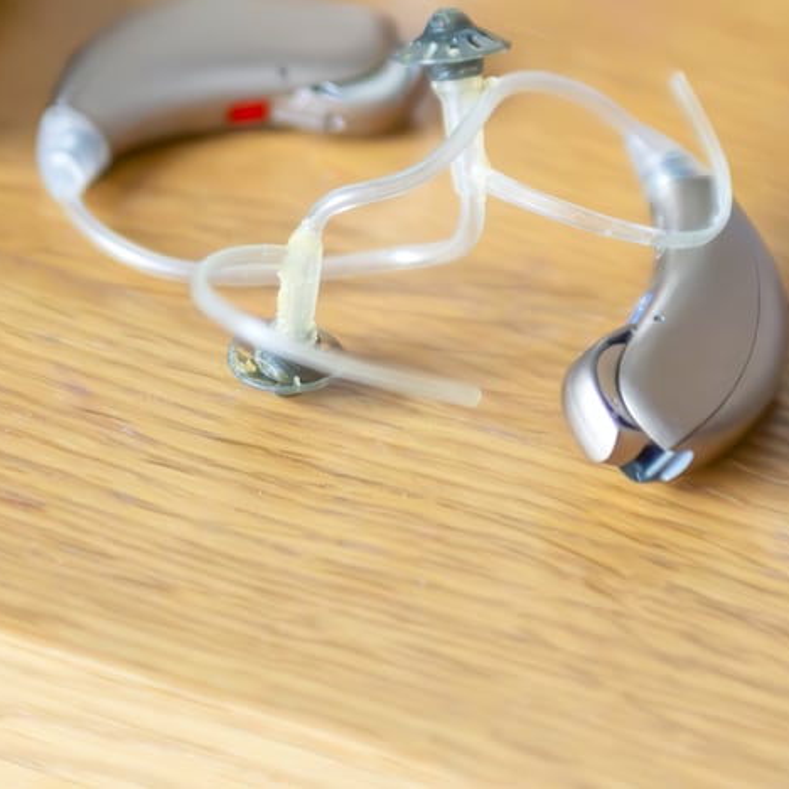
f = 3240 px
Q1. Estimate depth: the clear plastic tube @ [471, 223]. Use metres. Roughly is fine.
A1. 0.34

